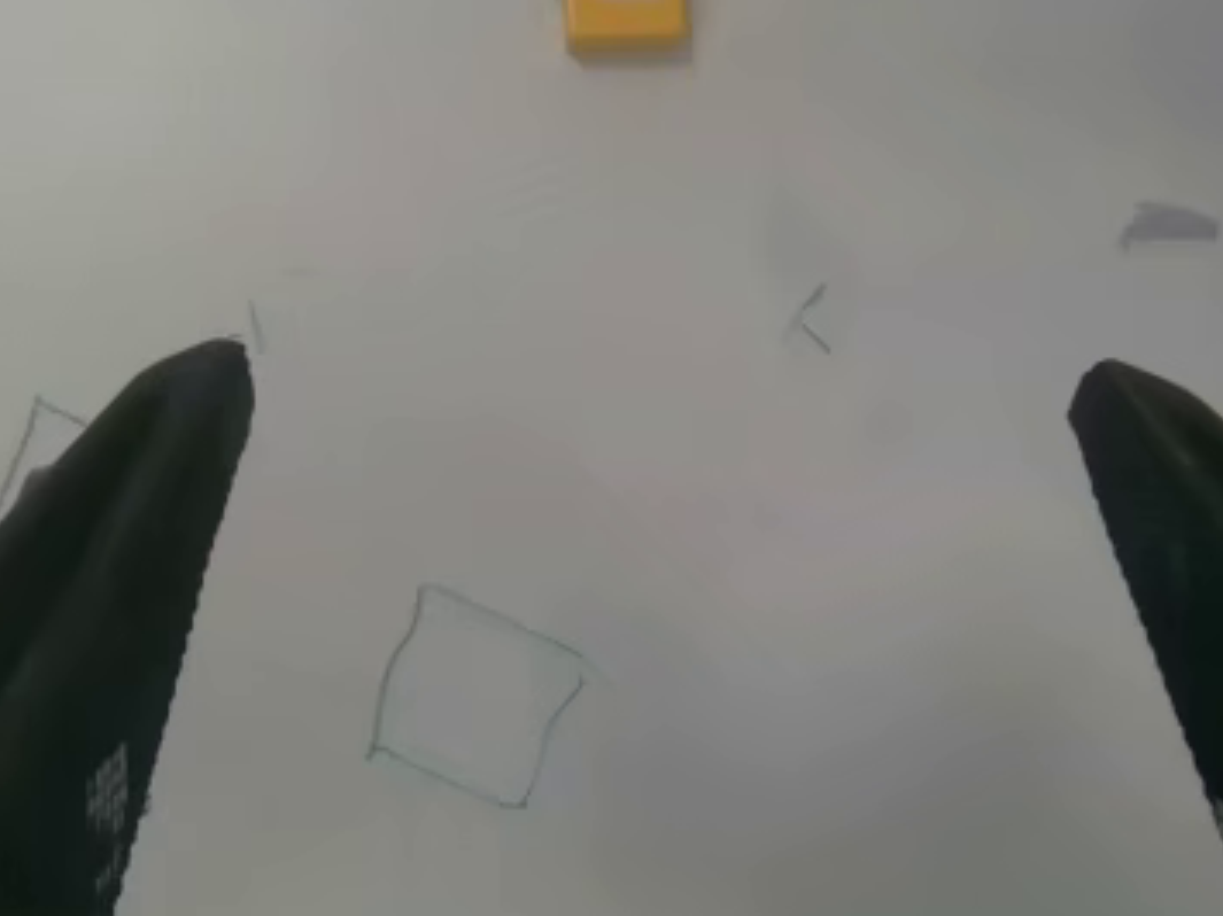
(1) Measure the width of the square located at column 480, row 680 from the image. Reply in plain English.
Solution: Roughly 1.8in.
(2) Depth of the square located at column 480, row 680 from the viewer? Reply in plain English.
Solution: It's 11.9in away.
